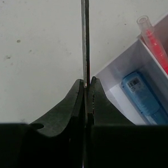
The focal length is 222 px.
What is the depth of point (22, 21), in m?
0.314
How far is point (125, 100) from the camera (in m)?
0.256
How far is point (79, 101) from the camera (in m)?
0.102
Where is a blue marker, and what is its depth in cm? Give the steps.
Position in the image: (146, 98)
Edge pixels: (137, 107), (155, 95)
Span in the image = √((155 − 137)² + (107 − 95)²) = 22 px
Actual span ≈ 2.4 cm
Distance = focal length × actual span / span in the image = 222 × 2.4 / 22 = 24.2 cm
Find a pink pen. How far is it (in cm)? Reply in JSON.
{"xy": [157, 51], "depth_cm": 15.4}
